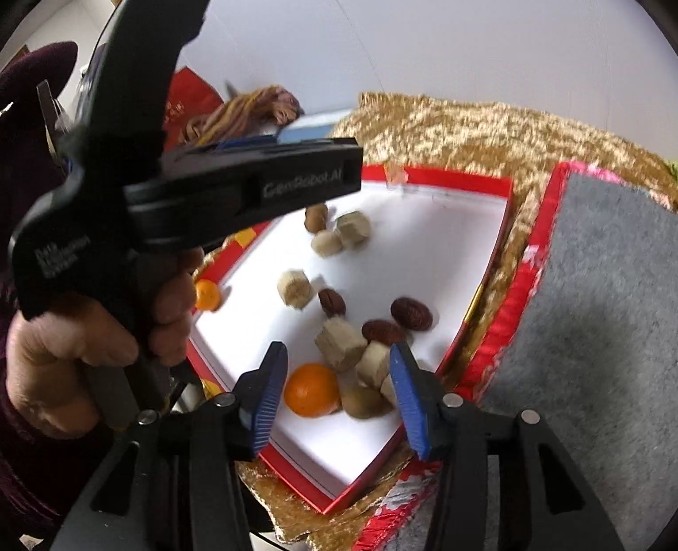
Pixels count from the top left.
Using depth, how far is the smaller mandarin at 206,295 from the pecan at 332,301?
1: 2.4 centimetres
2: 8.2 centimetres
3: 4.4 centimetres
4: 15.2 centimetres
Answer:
4
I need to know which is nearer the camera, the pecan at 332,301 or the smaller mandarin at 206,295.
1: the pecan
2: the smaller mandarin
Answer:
1
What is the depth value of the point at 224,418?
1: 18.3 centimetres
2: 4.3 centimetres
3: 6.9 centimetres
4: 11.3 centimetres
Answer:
3
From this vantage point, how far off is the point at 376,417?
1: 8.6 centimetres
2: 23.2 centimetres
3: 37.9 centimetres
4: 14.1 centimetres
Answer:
4
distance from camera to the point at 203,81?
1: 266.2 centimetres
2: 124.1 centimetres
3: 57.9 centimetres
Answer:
3
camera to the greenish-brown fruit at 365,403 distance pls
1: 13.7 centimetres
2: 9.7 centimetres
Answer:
1
